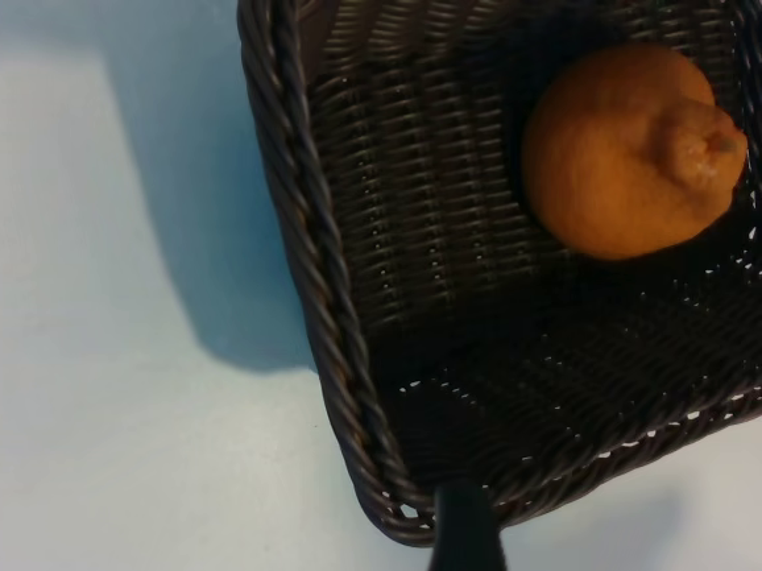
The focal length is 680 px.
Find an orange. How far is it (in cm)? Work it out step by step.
Position in the image: (632, 150)
Edge pixels: (569, 69), (684, 241)
Apparent span = sqrt((684 - 569)**2 + (241 - 69)**2) = 207 px
Real span ~ 8.9 cm
Distance = focal length * real span / apparent span = 680 * 8.9 / 207 = 29.2 cm
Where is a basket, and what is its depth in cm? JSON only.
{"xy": [313, 264], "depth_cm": 21.0}
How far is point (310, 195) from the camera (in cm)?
20.6
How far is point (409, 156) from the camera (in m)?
0.300
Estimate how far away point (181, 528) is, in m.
0.318
